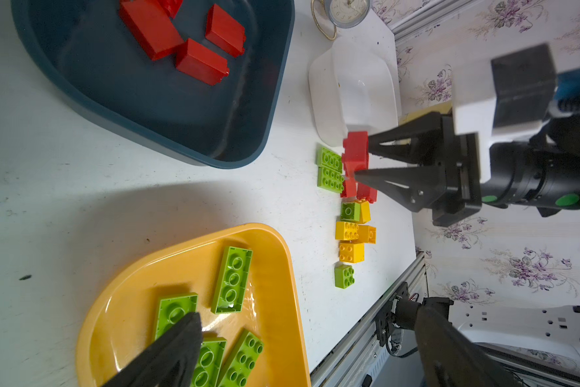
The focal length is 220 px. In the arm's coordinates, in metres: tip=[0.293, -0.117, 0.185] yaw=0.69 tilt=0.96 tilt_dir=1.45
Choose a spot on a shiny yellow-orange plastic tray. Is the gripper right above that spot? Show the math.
Shiny yellow-orange plastic tray: at (178, 270)
Where the gripper would land: (175, 271)
Gap right in the image ≈ 0.002 m
Gap up in the image ≈ 0.001 m
Image right, in the arm's axes = (cos(yaw), sin(yaw)) = (cos(0.69), sin(0.69)) = (0.771, 0.637)
Image up, in the arm's axes = (-sin(yaw), cos(yaw)) = (-0.637, 0.771)
Move = gap right · image right + gap up · image up = 0.002 · (0.771, 0.637) + 0.001 · (-0.637, 0.771) = (0.001, 0.002) m
Goal = tip + move = (0.293, -0.117) + (0.001, 0.002) = (0.294, -0.115) m
Distance to move = √(0.001² + 0.002²) = 0.002 m
Lined up (within 0.02 m)? 0.002 < 0.02, so yes
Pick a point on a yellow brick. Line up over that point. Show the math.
Yellow brick: at (352, 250)
Where the gripper would land: (175, 271)
Gap right in the image ≈ 0.283 m
Gap up in the image ≈ 0.001 m
Image right, in the arm's axes = (cos(yaw), sin(yaw)) = (cos(0.69), sin(0.69)) = (0.771, 0.637)
Image up, in the arm's axes = (-sin(yaw), cos(yaw)) = (-0.637, 0.771)
Move = gap right · image right + gap up · image up = 0.283 · (0.771, 0.637) + 0.001 · (-0.637, 0.771) = (0.218, 0.181) m
Goal = tip + move = (0.293, -0.117) + (0.218, 0.181) = (0.511, 0.064) m
Distance to move = √(0.218² + 0.181²) = 0.283 m
Lined up before the move (within 0.02 m)? 0.283 ≥ 0.02, so no
